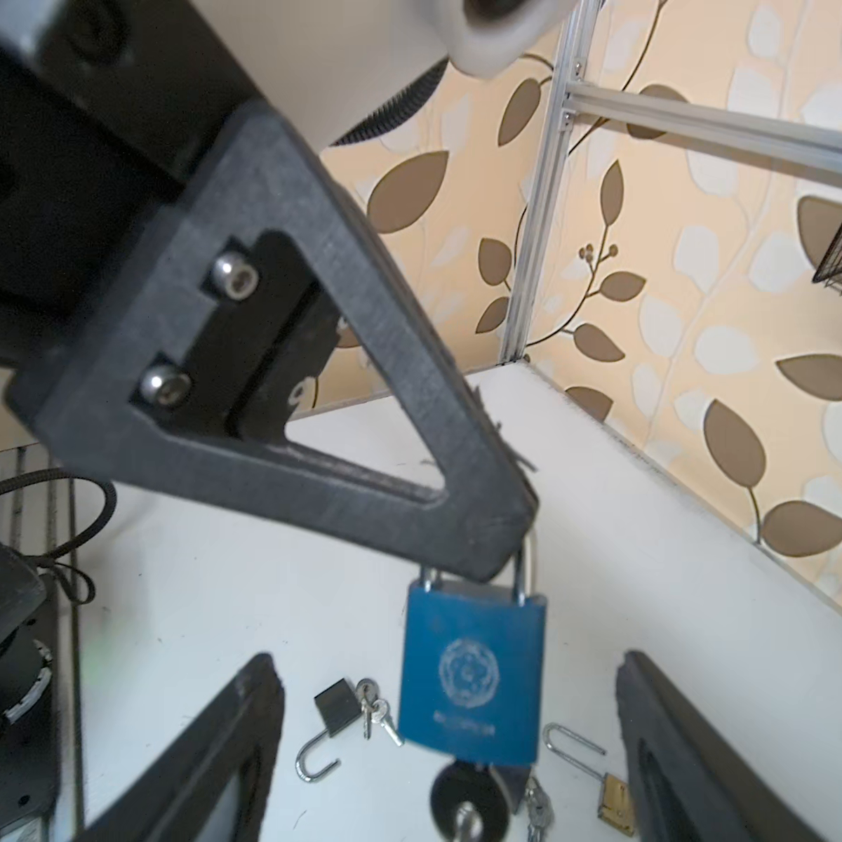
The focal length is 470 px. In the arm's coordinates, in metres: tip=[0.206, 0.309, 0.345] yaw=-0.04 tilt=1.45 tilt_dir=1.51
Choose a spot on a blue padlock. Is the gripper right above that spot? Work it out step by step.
Blue padlock: pixel (471, 678)
Going straight down, the gripper lands at: (446, 678)
Offset right in the picture: about 0.002 m
Offset up in the picture: about -0.009 m
Picture right, in the arm's axes = (cos(yaw), sin(yaw)) = (cos(-0.04), sin(-0.04)) = (0.999, -0.040)
Picture up, in the arm's axes = (-sin(yaw), cos(yaw)) = (0.040, 0.999)
Move = offset right * picture right + offset up * picture up = 0.002 * (0.999, -0.040) + (-0.009) * (0.040, 0.999) = (0.002, -0.009) m
Goal = tip + move = (0.206, 0.309) + (0.002, -0.009) = (0.208, 0.300) m
Length of the move = sqrt(0.002^2 + (-0.009)^2) = 0.009 m
Lined up (within 0.02 m)? 0.009 < 0.02, so yes
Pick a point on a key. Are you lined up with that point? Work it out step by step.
Key: pixel (466, 801)
Going straight down, the gripper lands at: (446, 678)
Offset right in the picture: about 0.004 m
Offset up in the picture: about -0.019 m
Picture right, in the arm's axes = (cos(yaw), sin(yaw)) = (cos(-0.04), sin(-0.04)) = (0.999, -0.040)
Picture up, in the arm's axes = (-sin(yaw), cos(yaw)) = (0.040, 0.999)
Move = offset right * picture right + offset up * picture up = 0.004 * (0.999, -0.040) + (-0.019) * (0.040, 0.999) = (0.003, -0.019) m
Goal = tip + move = (0.206, 0.309) + (0.003, -0.019) = (0.209, 0.290) m
Length of the move = sqrt(0.003^2 + (-0.019)^2) = 0.019 m
Lined up (within 0.02 m)? 0.019 < 0.02, so yes
